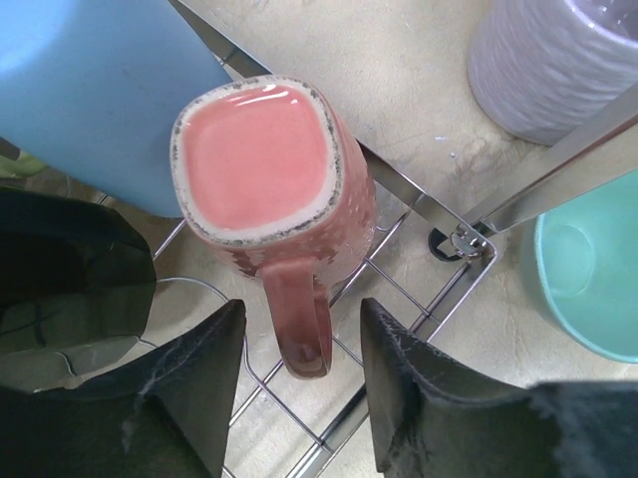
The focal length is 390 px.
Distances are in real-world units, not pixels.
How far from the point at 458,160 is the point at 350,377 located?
143mm

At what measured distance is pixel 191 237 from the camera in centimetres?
23.6

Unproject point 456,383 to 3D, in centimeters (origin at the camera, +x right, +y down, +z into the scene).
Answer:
(2.4, 2.6, 7.0)

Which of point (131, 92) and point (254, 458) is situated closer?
point (131, 92)

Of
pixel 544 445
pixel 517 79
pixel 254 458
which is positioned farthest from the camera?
pixel 254 458

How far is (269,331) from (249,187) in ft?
0.487

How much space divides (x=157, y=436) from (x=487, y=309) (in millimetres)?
198

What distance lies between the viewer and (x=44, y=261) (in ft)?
0.430

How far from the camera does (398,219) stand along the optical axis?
0.756 ft

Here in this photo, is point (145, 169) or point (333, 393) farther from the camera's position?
point (333, 393)

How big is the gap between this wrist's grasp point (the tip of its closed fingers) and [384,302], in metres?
0.089

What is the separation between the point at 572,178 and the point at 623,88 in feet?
0.395

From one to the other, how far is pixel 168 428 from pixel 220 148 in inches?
2.45

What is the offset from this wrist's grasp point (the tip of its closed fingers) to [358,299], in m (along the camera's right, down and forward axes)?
(0.028, 0.008, 0.078)

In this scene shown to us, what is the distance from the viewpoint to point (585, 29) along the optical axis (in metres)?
0.152

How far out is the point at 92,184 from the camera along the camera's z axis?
0.141 metres

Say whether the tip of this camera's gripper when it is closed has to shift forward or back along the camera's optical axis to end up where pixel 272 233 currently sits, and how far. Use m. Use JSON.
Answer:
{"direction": "back", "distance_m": 0.056}

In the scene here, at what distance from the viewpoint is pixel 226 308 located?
13.2cm

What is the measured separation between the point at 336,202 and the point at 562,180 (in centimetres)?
5.5

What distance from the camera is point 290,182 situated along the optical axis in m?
0.093

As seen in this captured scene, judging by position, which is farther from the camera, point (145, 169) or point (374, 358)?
point (145, 169)

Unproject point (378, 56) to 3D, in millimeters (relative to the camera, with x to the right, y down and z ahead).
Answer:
(34, -118, 245)

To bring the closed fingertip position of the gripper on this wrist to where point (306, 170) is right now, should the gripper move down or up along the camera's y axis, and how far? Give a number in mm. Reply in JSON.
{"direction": "up", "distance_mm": 42}

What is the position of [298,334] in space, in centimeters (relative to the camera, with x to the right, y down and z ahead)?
(-0.7, 2.7, 11.2)

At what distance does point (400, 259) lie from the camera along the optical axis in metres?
0.228

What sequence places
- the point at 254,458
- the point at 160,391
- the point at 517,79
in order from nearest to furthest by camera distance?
the point at 160,391 → the point at 517,79 → the point at 254,458

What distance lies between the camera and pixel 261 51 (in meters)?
0.250
